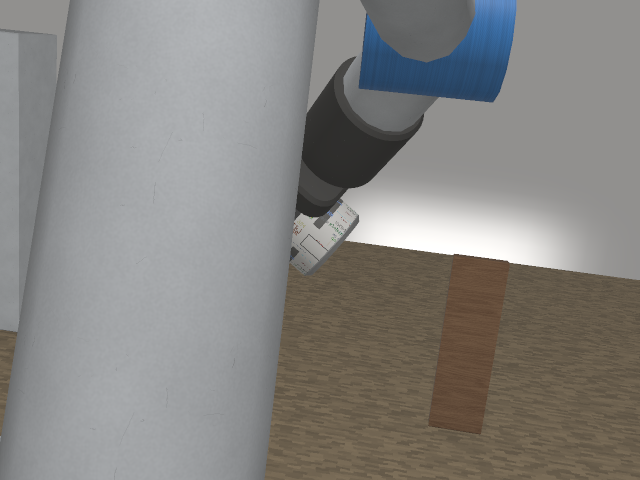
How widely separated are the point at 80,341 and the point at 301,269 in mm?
524

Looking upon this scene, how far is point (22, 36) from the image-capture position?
8.642 ft

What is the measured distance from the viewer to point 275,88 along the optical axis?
174 millimetres

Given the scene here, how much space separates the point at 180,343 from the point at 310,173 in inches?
17.11

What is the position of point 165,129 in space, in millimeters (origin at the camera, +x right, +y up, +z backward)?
(-32, 23, -160)

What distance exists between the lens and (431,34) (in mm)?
422

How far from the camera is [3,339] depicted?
282.1 cm

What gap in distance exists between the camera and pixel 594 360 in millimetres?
3201

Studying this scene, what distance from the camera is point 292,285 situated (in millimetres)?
3760

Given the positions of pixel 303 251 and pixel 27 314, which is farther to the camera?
pixel 303 251

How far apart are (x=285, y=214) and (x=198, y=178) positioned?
1.05 inches

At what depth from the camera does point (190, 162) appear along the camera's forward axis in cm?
16.1

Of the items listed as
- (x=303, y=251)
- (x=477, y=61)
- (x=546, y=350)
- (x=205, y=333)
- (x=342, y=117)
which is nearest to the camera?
(x=205, y=333)

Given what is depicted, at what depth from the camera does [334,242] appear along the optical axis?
65.6 cm

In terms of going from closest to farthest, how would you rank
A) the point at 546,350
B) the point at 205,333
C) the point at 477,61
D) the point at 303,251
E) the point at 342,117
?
the point at 205,333 → the point at 477,61 → the point at 342,117 → the point at 303,251 → the point at 546,350

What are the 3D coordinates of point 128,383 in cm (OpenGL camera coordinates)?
(-3.9, -2.9, -15.4)

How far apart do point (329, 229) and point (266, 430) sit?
0.482 m

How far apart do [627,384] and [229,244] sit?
123.42 inches

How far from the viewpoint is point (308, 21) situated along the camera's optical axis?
7.34 inches

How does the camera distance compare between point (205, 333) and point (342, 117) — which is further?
point (342, 117)

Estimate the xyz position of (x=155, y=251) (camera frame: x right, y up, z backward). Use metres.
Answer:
(-0.034, -0.002, -0.157)

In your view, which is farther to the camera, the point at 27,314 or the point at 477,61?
the point at 477,61
